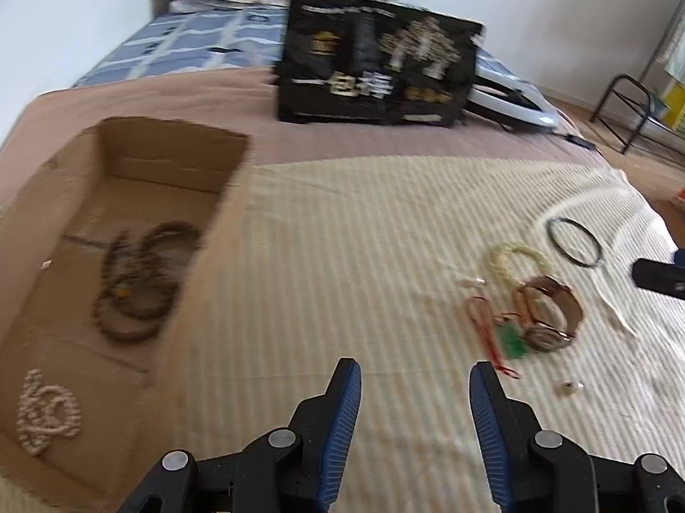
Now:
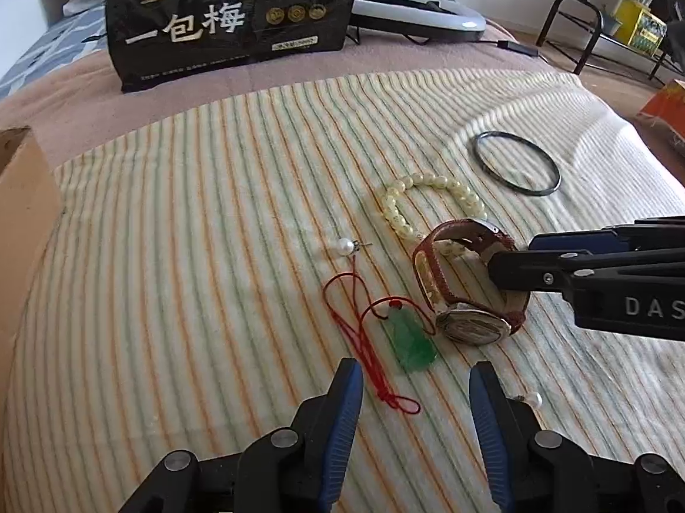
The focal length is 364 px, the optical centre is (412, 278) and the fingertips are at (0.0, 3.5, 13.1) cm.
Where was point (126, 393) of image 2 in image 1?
[335, 345]
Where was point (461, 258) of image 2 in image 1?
[540, 300]
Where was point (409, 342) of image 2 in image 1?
[513, 341]
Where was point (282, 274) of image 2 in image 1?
[439, 290]
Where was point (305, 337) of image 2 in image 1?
[456, 329]
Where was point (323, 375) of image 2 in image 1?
[466, 352]
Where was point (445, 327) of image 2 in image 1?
[529, 337]
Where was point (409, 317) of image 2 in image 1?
[514, 327]
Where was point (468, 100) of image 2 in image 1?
[545, 189]
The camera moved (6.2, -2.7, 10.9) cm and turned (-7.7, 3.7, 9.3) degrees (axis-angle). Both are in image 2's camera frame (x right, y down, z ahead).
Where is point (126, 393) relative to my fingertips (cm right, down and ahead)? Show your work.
In image 1: (335, 345)
Lens distortion: too large to triangulate
Estimated depth ≈ 11.1 cm
Right of the camera ≈ -12.0 cm
Down from the camera ≈ 4.8 cm
From the fingertips = (right, down, depth) - fingertips = (-12.0, 4.8, 11.1) - (0.0, 3.5, 13.1) = (-12.0, 1.3, -2.0) cm
Between the fingers? no
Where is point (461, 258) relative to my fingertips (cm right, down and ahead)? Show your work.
In image 1: (540, 300)
Lens distortion: too large to triangulate
Estimated depth ≈ 19.0 cm
Right of the camera = (x - centre x) × depth / focal length = (461 - 412) × 19.0 / 364 = 2.6 cm
Down from the camera = (y - centre y) × depth / focal length = (258 - 278) × 19.0 / 364 = -1.0 cm
From the fingertips = (right, down, depth) - fingertips = (2.6, -1.0, 19.0) - (0.0, 3.5, 13.1) = (2.6, -4.5, 5.9) cm
Between the fingers? no
